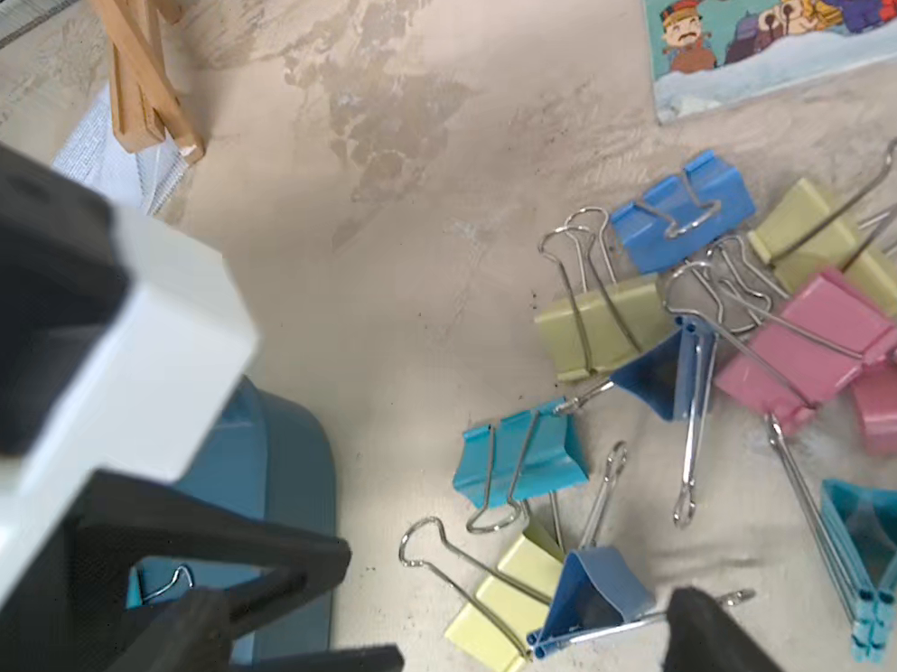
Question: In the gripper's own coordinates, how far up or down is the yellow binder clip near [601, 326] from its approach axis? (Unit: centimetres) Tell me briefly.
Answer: Go 3.9 centimeters down.

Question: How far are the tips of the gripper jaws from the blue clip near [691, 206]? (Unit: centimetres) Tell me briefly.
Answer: Close to 19.9 centimeters.

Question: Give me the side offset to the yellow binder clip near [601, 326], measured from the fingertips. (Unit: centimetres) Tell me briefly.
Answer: It's 6.3 centimeters to the right.

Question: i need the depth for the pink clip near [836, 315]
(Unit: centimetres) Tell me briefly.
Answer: Around 20.1 centimeters.

